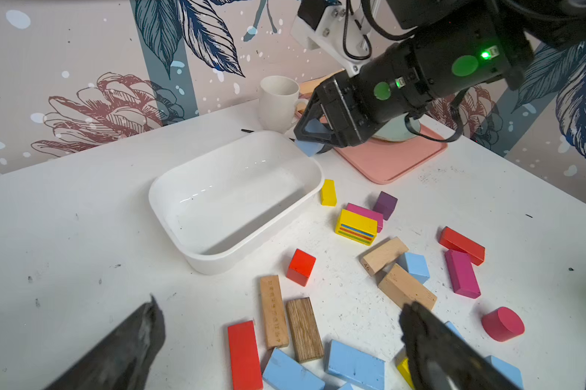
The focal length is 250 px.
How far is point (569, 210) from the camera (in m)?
0.50
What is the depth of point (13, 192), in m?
0.39
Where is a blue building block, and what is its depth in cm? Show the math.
Pixel: (356, 366)
Edges: (329, 356), (384, 379)
Size in pixels = sqrt((384 - 329)**2 + (379 - 356)**2) = 60 px
Real size ~ 6.1 cm
Distance = focal length * real size / size in pixels = 250 * 6.1 / 60 = 25.4 cm
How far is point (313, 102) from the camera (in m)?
0.28
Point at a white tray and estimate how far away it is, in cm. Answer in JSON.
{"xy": [225, 199], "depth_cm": 42.3}
